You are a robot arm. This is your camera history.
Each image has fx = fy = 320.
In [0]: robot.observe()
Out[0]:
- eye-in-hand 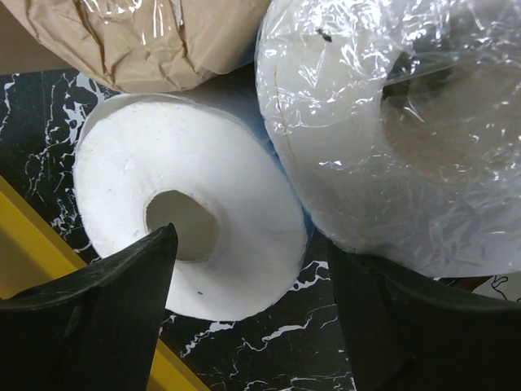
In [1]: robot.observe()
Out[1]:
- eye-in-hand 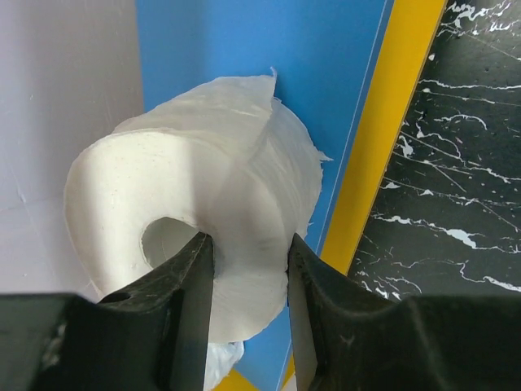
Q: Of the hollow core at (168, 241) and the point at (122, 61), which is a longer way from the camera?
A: The point at (122, 61)
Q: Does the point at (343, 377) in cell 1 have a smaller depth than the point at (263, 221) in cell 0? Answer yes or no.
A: Yes
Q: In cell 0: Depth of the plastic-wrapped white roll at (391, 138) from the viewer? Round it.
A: 3 in
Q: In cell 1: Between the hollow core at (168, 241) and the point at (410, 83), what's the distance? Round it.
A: 10 in
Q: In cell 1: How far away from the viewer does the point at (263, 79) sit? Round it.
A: 8 in
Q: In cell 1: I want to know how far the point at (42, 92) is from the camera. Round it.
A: 13 in
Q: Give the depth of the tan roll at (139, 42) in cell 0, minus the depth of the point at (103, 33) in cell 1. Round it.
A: -11 in
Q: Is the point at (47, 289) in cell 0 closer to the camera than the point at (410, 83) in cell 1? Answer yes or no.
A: Yes
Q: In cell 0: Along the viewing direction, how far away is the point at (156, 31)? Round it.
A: 3 in
